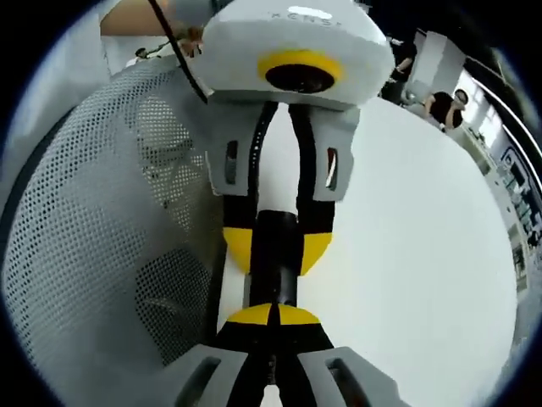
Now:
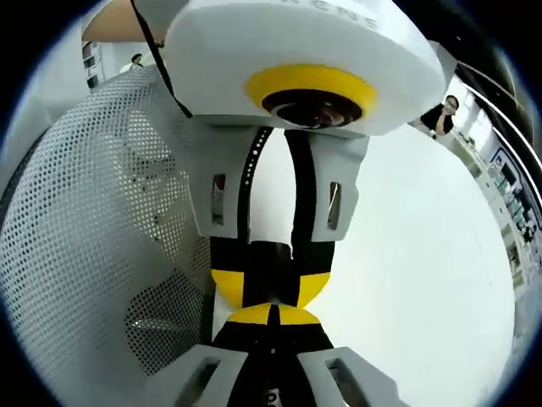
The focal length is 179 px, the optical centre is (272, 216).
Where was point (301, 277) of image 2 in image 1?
[305, 236]
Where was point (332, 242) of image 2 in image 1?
[332, 202]
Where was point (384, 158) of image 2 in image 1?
[389, 145]
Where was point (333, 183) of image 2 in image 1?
[330, 149]
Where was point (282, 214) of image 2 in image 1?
[289, 188]
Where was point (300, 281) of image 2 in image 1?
[304, 239]
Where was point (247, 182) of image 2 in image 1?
[257, 148]
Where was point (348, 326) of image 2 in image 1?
[350, 297]
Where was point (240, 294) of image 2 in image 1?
[248, 256]
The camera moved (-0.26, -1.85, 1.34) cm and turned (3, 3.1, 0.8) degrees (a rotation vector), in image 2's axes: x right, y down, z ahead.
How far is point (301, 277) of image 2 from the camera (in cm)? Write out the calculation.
Same point in image 1: (305, 236)
Lens distortion: small
Corrected for the turn = (305, 236) rotated by (-3, -3.1, -0.8) degrees = (296, 245)
Parallax in y = 245 − 277 = -32 px
Pixels from centre = 245 − 216 = 29 px
Depth = (focal length × move down − pixels from centre × move ahead) ÷ parallax = (179 × (-1.85) − 29 × 1.34) ÷ (-32) = (-331.15 − 38.86) ÷ (-32) = -370.01 ÷ (-32) = 11.6 cm
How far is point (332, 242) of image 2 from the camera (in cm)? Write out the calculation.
Same point in image 1: (332, 202)
Lens distortion: small
Corrected for the turn = (332, 202) rotated by (-3, -3.1, -0.8) degrees = (321, 211)
Parallax in y = 211 − 242 = -31 px
Pixels from centre = 211 − 216 = -5 px
Depth = (focal length × move down − pixels from centre × move ahead) ÷ parallax = (179 × (-1.85) − (-5) × 1.34) ÷ (-31) = (-331.15 − (-6.7)) ÷ (-31) = -324.45 ÷ (-31) = 10.5 cm
